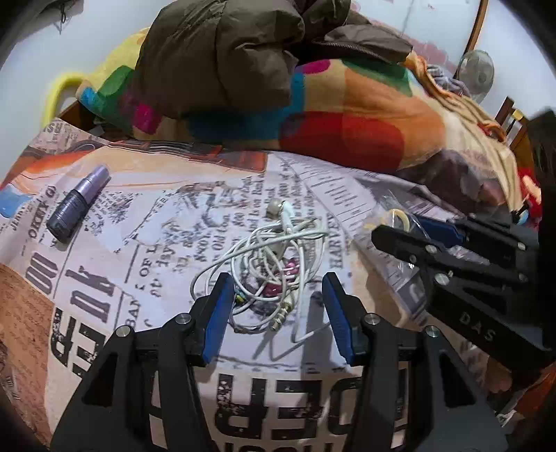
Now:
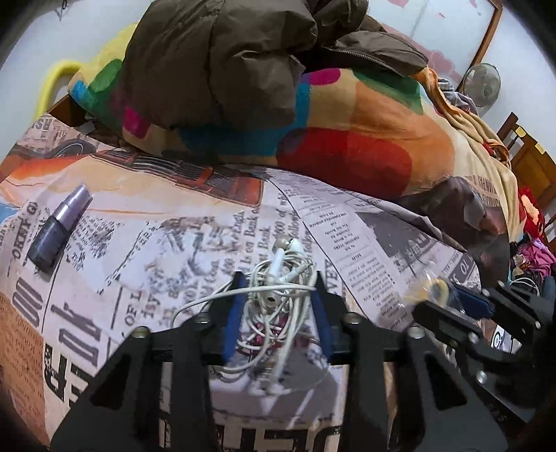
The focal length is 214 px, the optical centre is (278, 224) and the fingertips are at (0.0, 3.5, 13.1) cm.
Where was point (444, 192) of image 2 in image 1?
[439, 164]
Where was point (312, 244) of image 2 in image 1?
[314, 201]
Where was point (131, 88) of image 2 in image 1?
[145, 83]
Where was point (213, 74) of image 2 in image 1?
[220, 64]
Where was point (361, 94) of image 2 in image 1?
[350, 80]
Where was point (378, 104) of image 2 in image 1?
[368, 87]
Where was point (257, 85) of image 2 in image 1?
[257, 69]
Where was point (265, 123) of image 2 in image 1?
[265, 106]
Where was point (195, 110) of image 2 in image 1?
[204, 96]
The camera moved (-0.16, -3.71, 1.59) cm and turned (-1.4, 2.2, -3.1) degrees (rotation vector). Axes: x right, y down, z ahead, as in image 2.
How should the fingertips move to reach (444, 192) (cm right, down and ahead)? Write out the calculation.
In image 1: (439, 164)
Lens distortion: too large to triangulate
Depth ≈ 22.9 cm
Right of the camera ≈ 23.1 cm
Down from the camera ≈ -4.4 cm
From the fingertips = (right, down, depth) − fingertips = (23.1, -4.4, 22.9) − (0.0, 3.5, 13.1) = (23.1, -7.9, 9.8) cm
If I closed now, would that point be between the fingertips? no
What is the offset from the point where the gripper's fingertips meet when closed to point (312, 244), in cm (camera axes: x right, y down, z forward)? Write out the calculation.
In image 1: (314, 201)
Lens distortion: small
Corrected for the turn = (314, 201) rotated by (1.4, -2.2, 3.1) degrees = (307, 198)
Parallax in y = 198 − 244 = -46 px
Pixels from centre = 198 − 224 = -26 px
Depth = (focal length × move down − pixels from centre × move ahead) ÷ parallax = (214 × (-3.71) − (-26) × 1.59) ÷ (-46) = (-793.94 − (-41.34)) ÷ (-46) = -752.6 ÷ (-46) = 16.4 cm
Right of the camera = (x − centre x) × depth ÷ focal length = (312 − 278) × 16.4 ÷ 214 = 2.6 cm
Down from the camera = (y − centre y) × depth ÷ focal length = (244 − 224) × 16.4 ÷ 214 = 1.5 cm
From the fingertips = (right, down, depth) − fingertips = (2.6, 1.5, 16.4) − (0.0, 3.5, 13.1) = (2.6, -2.0, 3.3) cm
If I closed now, would that point be between the fingertips? no
